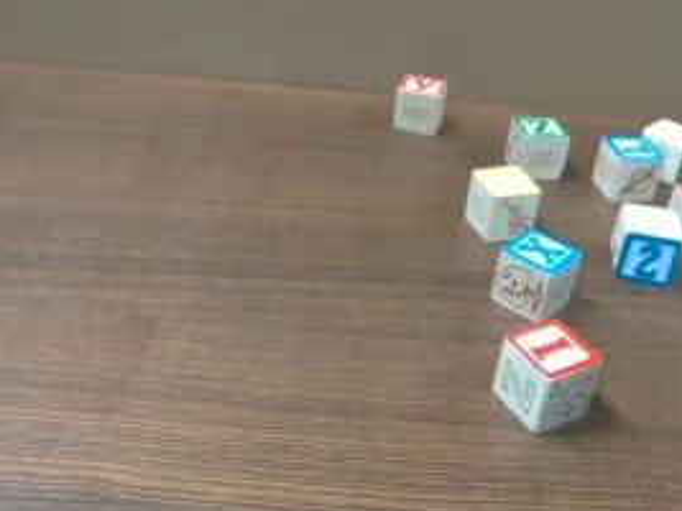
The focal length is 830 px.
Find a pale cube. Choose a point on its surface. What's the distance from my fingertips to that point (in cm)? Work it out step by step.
Where the fingertips would meet: at (357, 503), depth ≈ 9.5 cm
Pale cube: at (550, 364), depth ≈ 33.0 cm
Forward = object depth - fingertip depth = 33.0 - 9.5 = 23.5 cm
Right of the fingertips ≈ 7.4 cm
Down from the fingertips ≈ 2.7 cm
Total distance = √(forward² + right² + down²) = √(23.5² + 7.4² + 2.7²) = 24.8 cm
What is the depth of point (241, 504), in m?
0.29
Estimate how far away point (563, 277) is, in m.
0.39
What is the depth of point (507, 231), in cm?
45.7
